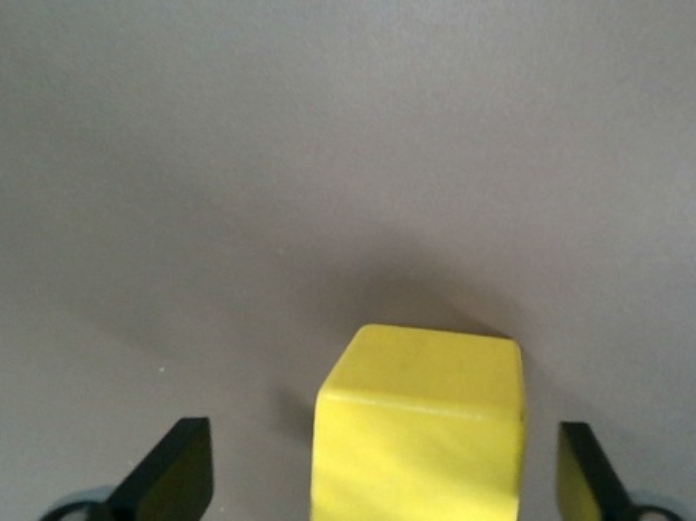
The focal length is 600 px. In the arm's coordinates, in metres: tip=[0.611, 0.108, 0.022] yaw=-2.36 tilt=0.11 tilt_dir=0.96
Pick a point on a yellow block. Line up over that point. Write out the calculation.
Yellow block: pixel (420, 410)
Spot straight below the gripper: (390, 437)
Error right in the image ≈ 0.011 m
Error up in the image ≈ 0.020 m
Image right, in the arm's axes = (cos(yaw), sin(yaw)) = (cos(-2.36), sin(-2.36)) = (-0.710, -0.704)
Image up, in the arm's axes = (-sin(yaw), cos(yaw)) = (0.704, -0.710)
Move = error right × image right + error up × image up = 0.011 × (-0.710, -0.704) + 0.020 × (0.704, -0.710) = (0.006, -0.022) m
Target = tip + move = (0.611, 0.108) + (0.006, -0.022) = (0.617, 0.086) m
Length of the move = √(0.006² + (-0.022)²) = 0.023 m
Already lined up (within 0.02 m)? 0.023 ≥ 0.02, so no
